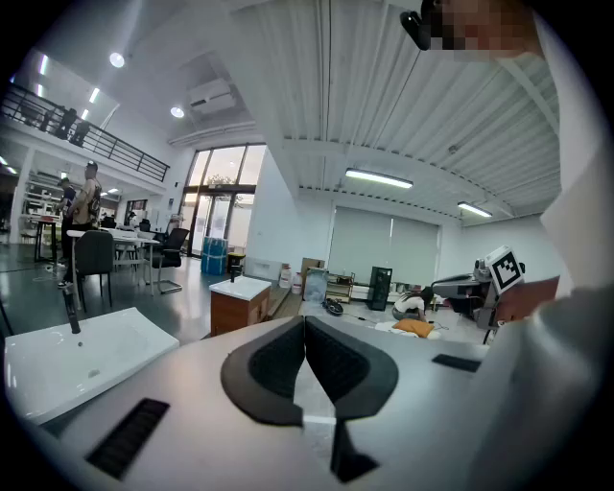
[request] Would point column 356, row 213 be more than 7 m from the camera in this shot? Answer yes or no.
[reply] No.
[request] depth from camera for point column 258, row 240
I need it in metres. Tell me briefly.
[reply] Its depth is about 3.90 m.
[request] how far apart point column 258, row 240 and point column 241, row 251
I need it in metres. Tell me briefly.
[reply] Somewhere around 0.80 m.
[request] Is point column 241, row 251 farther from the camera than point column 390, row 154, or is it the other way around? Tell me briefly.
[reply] Point column 241, row 251 is further.
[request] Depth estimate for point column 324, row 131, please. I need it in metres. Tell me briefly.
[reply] Close to 1.69 m.
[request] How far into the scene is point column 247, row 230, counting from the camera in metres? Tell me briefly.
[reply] About 4.27 m.
